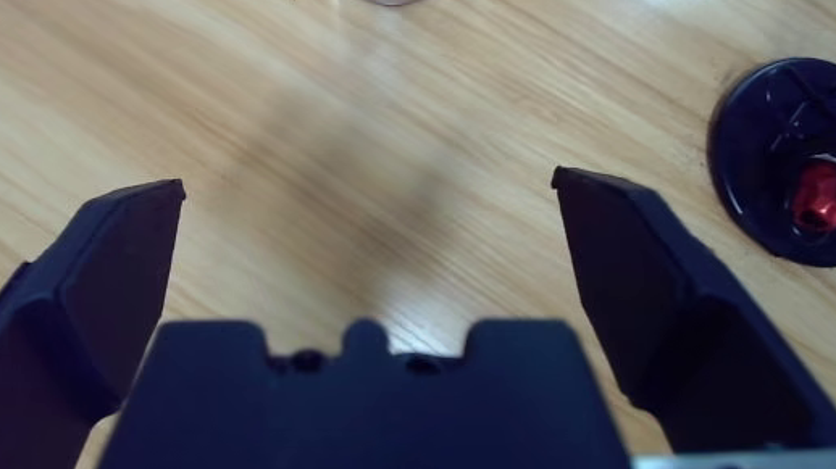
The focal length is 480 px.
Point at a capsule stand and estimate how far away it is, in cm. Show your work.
Position in the image: (793, 160)
Edges: (786, 58), (786, 258)
Size in pixels = 258 - 58 = 200 px
Real size ≈ 10.5 cm
Depth = focal length · real size / size in pixels = 480 · 10.5 / 200 = 25.2 cm
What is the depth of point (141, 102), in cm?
25.2
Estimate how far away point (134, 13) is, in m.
0.26
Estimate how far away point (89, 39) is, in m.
0.26
